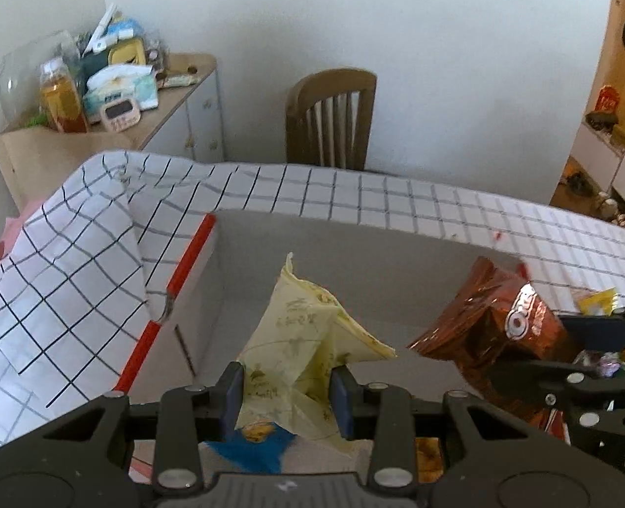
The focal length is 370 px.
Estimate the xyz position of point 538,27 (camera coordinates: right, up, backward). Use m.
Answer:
(0.721, 0.725, -0.836)

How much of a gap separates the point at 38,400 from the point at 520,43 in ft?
4.53

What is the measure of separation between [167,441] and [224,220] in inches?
10.23

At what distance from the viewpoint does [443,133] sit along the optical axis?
1145 mm

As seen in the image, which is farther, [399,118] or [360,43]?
[399,118]

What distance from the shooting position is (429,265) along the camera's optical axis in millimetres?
313

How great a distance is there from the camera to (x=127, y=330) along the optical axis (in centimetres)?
33.4

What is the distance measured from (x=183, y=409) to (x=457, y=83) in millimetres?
1209

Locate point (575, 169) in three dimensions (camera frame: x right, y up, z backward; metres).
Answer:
(2.054, 0.693, -2.282)

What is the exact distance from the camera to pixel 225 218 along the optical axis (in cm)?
31.2

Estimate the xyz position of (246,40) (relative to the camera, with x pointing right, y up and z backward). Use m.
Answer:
(-0.184, 0.643, -0.957)

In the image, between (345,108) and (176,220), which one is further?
(345,108)

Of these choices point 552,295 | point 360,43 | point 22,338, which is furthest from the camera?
point 360,43

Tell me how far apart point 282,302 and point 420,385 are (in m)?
0.22

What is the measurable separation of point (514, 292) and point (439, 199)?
403 mm

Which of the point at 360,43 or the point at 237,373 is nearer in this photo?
the point at 237,373

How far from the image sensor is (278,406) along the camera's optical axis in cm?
13.5

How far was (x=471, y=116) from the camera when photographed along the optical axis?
1.09 meters

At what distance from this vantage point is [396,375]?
1.045 feet

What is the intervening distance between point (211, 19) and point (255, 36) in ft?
0.48

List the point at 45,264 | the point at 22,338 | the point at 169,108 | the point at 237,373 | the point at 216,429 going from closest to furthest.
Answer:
the point at 216,429 < the point at 237,373 < the point at 22,338 < the point at 45,264 < the point at 169,108

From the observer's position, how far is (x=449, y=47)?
0.94 metres

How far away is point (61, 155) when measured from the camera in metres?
0.53
